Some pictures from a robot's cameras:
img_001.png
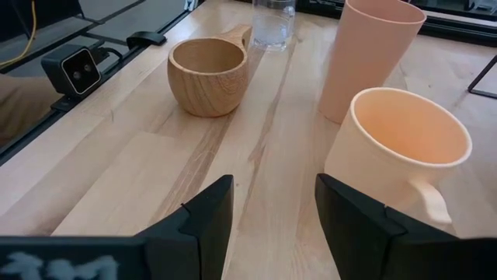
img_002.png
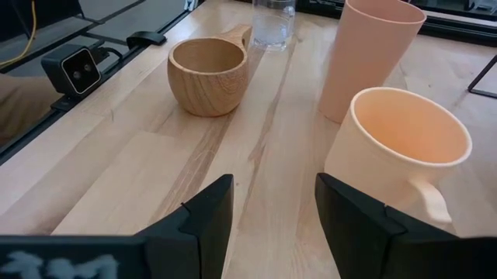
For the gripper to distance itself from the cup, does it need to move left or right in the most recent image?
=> left
